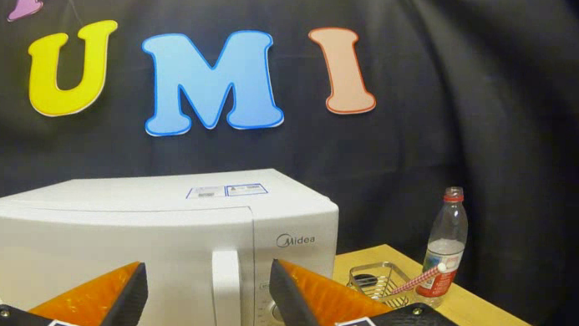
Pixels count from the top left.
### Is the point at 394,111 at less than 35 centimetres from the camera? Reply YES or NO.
NO

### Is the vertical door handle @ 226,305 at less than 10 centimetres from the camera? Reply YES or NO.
NO

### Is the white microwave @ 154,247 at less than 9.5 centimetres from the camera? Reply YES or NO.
NO

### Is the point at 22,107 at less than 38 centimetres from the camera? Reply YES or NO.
NO

